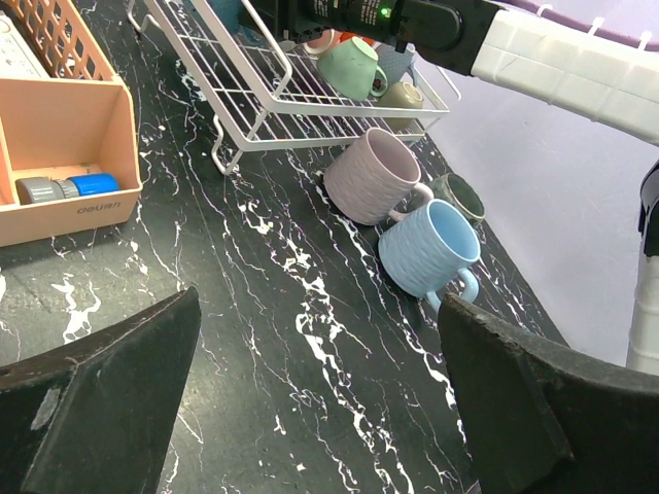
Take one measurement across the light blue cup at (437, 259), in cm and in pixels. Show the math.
Physical size ≈ 11.8 cm
Endpoints: (400, 286), (474, 234)
Size in pixels = sqrt((474 - 400)^2 + (286 - 234)^2) = 90 px
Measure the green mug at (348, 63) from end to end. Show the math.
Physical size ≈ 8.4 cm
Endpoints: (337, 46), (368, 94)
Size in pixels = sqrt((368 - 337)^2 + (94 - 46)^2) = 57 px
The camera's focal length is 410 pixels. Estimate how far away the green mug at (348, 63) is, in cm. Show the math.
Depth = focal length * physical size / size in pixels = 410 * 8.4 / 57 = 60.4 cm
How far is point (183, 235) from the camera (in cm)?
36.0
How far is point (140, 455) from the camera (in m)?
0.102
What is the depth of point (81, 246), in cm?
30.1
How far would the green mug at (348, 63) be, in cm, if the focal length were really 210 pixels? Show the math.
Depth = focal length * physical size / size in pixels = 210 * 8.4 / 57 = 30.9 cm
